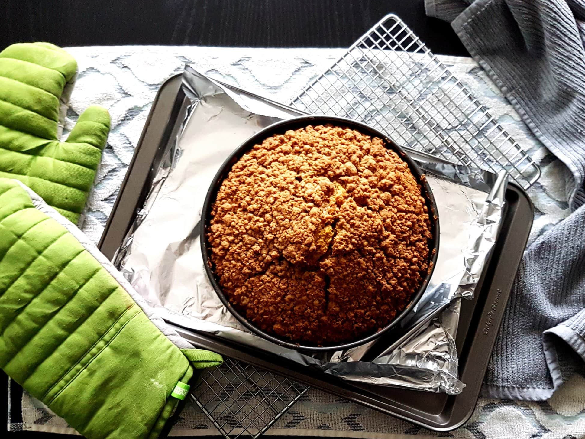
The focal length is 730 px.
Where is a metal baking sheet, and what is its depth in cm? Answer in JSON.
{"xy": [367, 395], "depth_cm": 76.9}
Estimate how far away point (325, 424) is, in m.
0.83
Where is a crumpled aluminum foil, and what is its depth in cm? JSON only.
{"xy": [196, 299], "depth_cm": 75.5}
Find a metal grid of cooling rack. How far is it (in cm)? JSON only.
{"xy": [405, 116], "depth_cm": 83.8}
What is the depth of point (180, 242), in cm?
75.7
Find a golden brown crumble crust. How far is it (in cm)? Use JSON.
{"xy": [320, 234], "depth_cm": 63.1}
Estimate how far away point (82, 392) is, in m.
0.75
